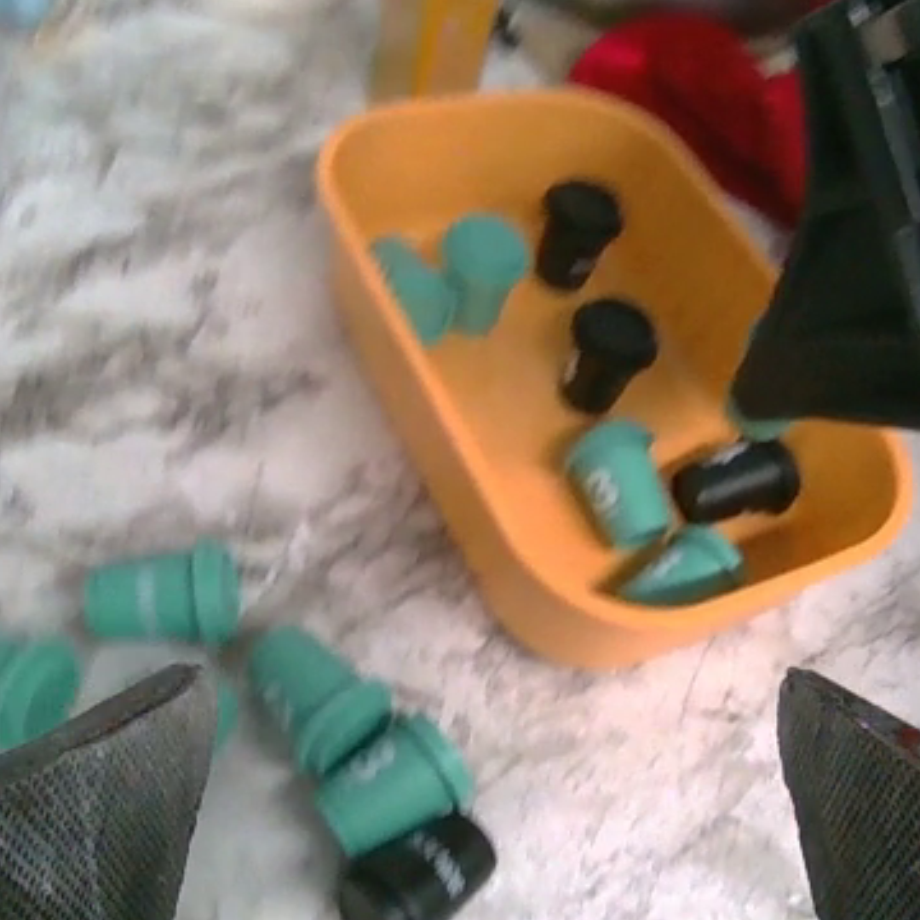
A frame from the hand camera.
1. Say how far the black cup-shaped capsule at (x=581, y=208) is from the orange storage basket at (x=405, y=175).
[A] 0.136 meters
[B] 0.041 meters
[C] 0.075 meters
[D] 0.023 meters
[C] 0.075 meters
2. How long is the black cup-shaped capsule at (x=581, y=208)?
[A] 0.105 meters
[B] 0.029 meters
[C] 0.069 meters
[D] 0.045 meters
[D] 0.045 meters
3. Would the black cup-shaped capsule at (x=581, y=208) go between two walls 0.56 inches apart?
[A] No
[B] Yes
[A] No
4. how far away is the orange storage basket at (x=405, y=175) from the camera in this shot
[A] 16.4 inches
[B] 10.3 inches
[A] 16.4 inches
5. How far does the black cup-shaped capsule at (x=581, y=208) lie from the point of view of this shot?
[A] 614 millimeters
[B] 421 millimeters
[B] 421 millimeters
